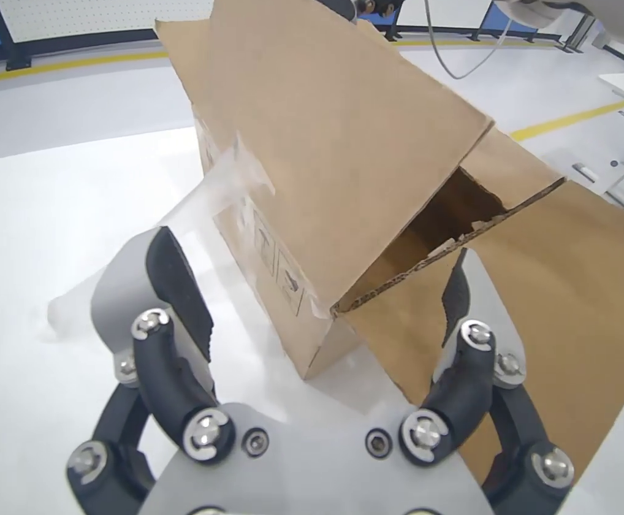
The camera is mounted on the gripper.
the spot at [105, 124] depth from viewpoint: 4.6 feet.
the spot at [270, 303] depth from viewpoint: 0.9 feet.
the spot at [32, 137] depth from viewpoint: 4.2 feet.
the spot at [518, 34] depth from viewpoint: 11.3 feet.
